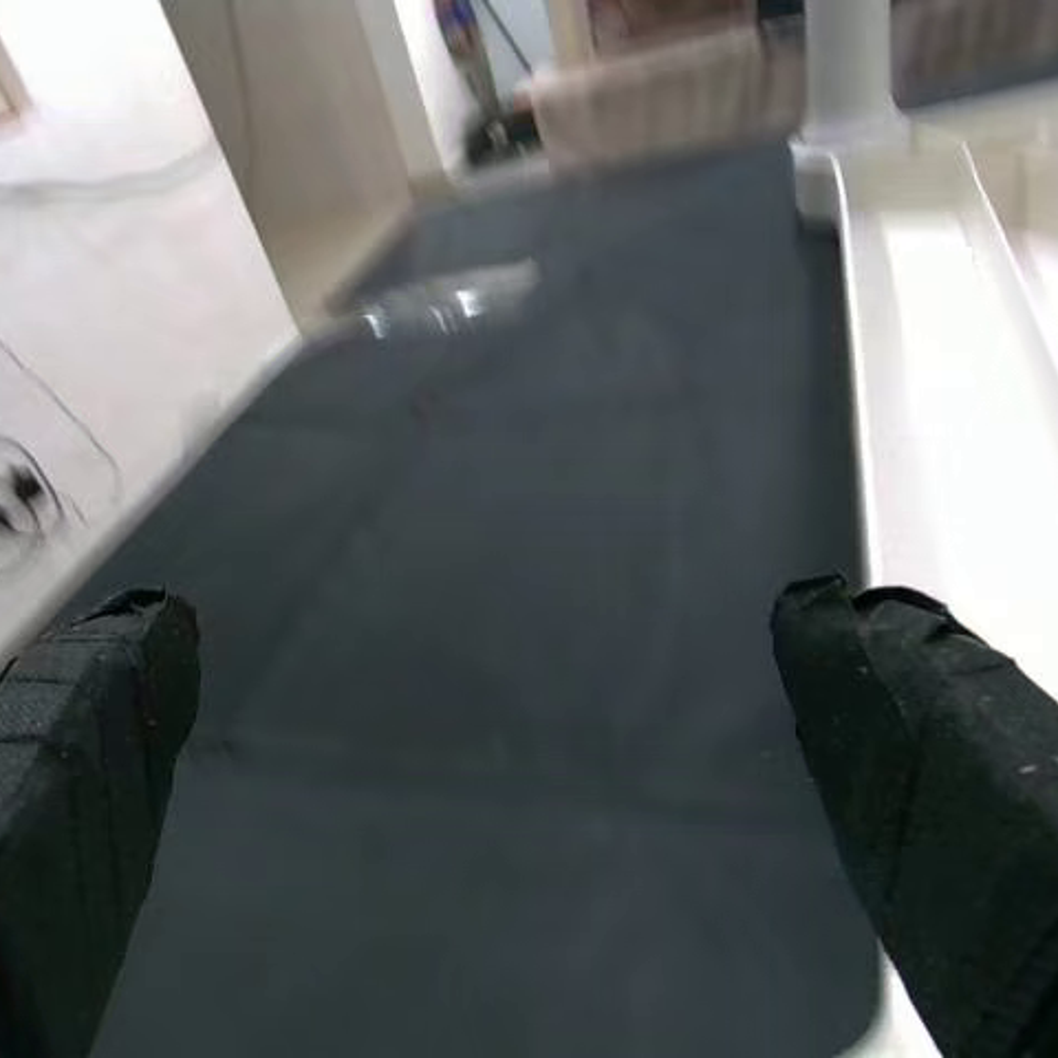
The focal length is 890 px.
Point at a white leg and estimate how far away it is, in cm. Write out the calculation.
Location: (851, 111)
Opposite edges: (807, 112), (898, 112)
Apparent span = 898 − 807 = 91 px
Actual span ≈ 4.6 cm
Distance from the camera = focal length × actual span / apparent span = 890 × 4.6 / 91 = 45.0 cm
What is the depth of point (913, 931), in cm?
7.7
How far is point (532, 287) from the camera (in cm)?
52.7
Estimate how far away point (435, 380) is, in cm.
46.8
